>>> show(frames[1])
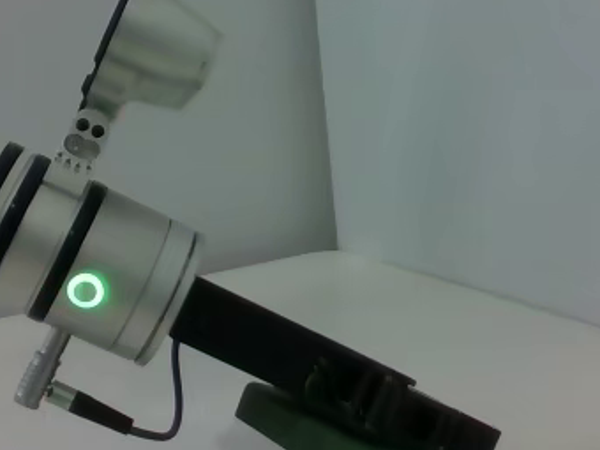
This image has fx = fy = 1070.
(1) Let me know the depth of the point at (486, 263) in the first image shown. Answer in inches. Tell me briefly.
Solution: About 31.3 inches from the camera.
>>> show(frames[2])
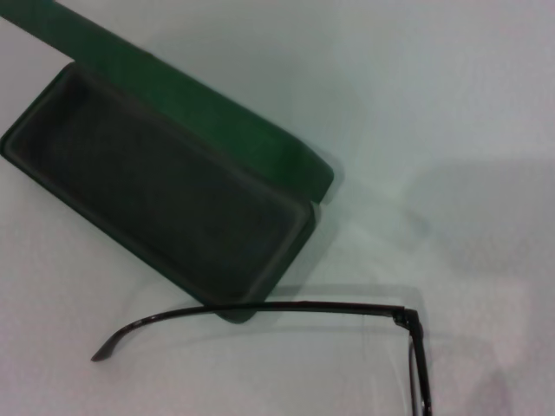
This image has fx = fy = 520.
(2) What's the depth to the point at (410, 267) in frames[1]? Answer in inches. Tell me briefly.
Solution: It's roughly 34.5 inches from the lens.
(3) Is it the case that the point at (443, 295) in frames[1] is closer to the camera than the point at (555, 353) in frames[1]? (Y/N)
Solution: N.
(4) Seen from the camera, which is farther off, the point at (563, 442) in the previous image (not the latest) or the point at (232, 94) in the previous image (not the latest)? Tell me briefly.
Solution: Looks like the point at (232, 94) in the previous image (not the latest).
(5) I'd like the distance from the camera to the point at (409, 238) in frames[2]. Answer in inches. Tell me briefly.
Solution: The point at (409, 238) in frames[2] sits about 10.0 inches away.
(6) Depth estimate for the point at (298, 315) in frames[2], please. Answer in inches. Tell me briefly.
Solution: Close to 9.8 inches.
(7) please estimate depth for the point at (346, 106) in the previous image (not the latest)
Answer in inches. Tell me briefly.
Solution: Somewhere near 36.1 inches.
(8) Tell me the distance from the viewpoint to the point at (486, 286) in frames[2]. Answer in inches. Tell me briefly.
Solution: 9.5 inches or so.
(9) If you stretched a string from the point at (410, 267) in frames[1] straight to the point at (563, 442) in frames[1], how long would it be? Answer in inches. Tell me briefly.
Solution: roughly 13.5 inches
